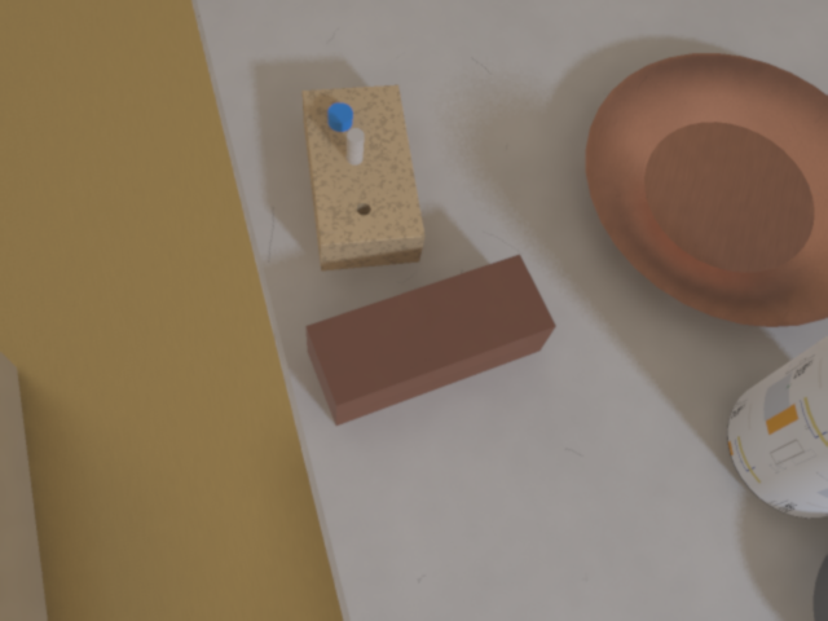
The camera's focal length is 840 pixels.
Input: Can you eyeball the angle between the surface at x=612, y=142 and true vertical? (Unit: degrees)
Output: 68 degrees.
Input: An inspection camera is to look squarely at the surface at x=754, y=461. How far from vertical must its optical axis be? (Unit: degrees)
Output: 90 degrees.
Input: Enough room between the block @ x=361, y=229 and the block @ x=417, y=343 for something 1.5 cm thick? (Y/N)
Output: Y.
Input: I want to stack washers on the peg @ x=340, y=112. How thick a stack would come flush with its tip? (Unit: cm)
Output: 0.7 cm.
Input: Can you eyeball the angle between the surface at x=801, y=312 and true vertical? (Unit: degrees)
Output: 69 degrees.
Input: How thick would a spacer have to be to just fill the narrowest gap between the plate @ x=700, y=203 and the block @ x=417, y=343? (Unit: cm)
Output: 5.2 cm.
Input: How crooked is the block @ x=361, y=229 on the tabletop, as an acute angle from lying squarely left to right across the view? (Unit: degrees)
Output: 81 degrees.
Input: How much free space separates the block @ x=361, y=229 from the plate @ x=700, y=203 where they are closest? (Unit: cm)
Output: 8.8 cm.
